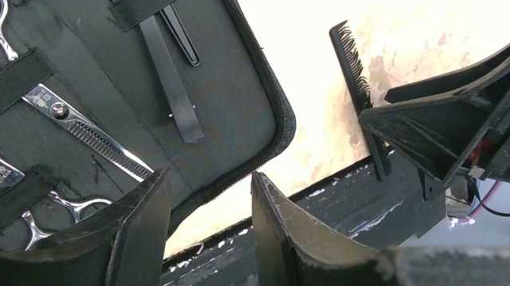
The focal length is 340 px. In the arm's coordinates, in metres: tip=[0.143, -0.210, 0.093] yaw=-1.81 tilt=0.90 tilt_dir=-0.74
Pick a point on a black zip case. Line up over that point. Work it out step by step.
Black zip case: pixel (86, 43)
Where the gripper would land: (149, 150)
Offset right in the picture ≈ -0.036 m
Offset up in the picture ≈ 0.063 m
Picture right, in the arm's axes = (cos(yaw), sin(yaw)) = (cos(-1.81), sin(-1.81)) = (-0.237, -0.972)
Picture up, in the arm's axes = (-sin(yaw), cos(yaw)) = (0.972, -0.237)
Move = offset right × picture right + offset up × picture up = -0.036 × (-0.237, -0.972) + 0.063 × (0.972, -0.237) = (0.070, 0.020) m
New position = tip + move = (0.143, -0.210) + (0.070, 0.020) = (0.213, -0.190) m
Length of the move = √(0.070² + 0.020²) = 0.073 m
Lined up to begin with (within 0.02 m)? 0.073 ≥ 0.02, so no
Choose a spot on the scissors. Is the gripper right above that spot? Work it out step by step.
Scissors: pixel (40, 97)
Where the gripper would land: (149, 150)
Offset right in the picture ≈ -0.061 m
Offset up in the picture ≈ 0.034 m
Picture right, in the arm's axes = (cos(yaw), sin(yaw)) = (cos(-1.81), sin(-1.81)) = (-0.237, -0.972)
Picture up, in the arm's axes = (-sin(yaw), cos(yaw)) = (0.972, -0.237)
Move = offset right × picture right + offset up × picture up = -0.061 × (-0.237, -0.972) + 0.034 × (0.972, -0.237) = (0.048, 0.051) m
New position = tip + move = (0.143, -0.210) + (0.048, 0.051) = (0.191, -0.159) m
Length of the move = √(0.048² + 0.051²) = 0.070 m
Lined up (within 0.02 m)? 0.070 ≥ 0.02, so no
